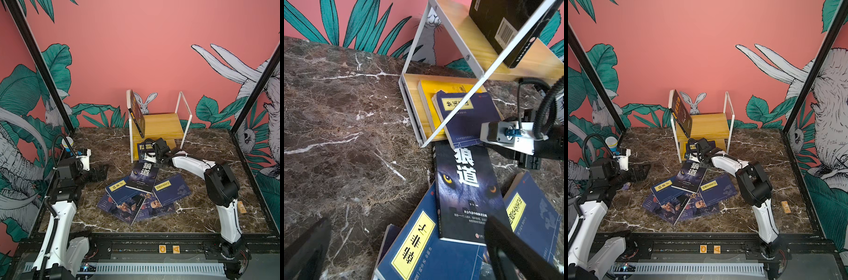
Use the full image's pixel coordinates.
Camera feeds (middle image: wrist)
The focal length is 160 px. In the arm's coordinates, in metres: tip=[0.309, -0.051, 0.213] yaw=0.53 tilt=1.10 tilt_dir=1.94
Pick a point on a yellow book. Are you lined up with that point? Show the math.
Yellow book: pixel (441, 86)
Spot straight below the gripper: (367, 243)
Offset right in the picture ≈ 0.144 m
Offset up in the picture ≈ 0.325 m
Picture right, in the arm's axes = (cos(yaw), sin(yaw)) = (cos(0.53), sin(0.53)) = (0.863, 0.506)
Picture up, in the arm's axes = (-sin(yaw), cos(yaw)) = (-0.506, 0.863)
Move = offset right × picture right + offset up × picture up = 0.144 × (0.863, 0.506) + 0.325 × (-0.506, 0.863) = (-0.040, 0.353) m
Goal = tip + move = (0.309, -0.051) + (-0.040, 0.353) = (0.269, 0.302) m
Length of the move = √((-0.040)² + 0.353²) = 0.355 m
Lined up (within 0.02 m)? 0.355 ≥ 0.02, so no
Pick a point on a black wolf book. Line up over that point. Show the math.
Black wolf book: pixel (466, 194)
Spot straight below the gripper: (367, 243)
Offset right in the picture ≈ 0.182 m
Offset up in the picture ≈ 0.078 m
Picture right, in the arm's axes = (cos(yaw), sin(yaw)) = (cos(0.53), sin(0.53)) = (0.863, 0.506)
Picture up, in the arm's axes = (-sin(yaw), cos(yaw)) = (-0.506, 0.863)
Move = offset right × picture right + offset up × picture up = 0.182 × (0.863, 0.506) + 0.078 × (-0.506, 0.863) = (0.118, 0.159) m
Goal = tip + move = (0.309, -0.051) + (0.118, 0.159) = (0.427, 0.108) m
Length of the move = √(0.118² + 0.159²) = 0.198 m
Lined up to begin with (within 0.02 m)? 0.198 ≥ 0.02, so no
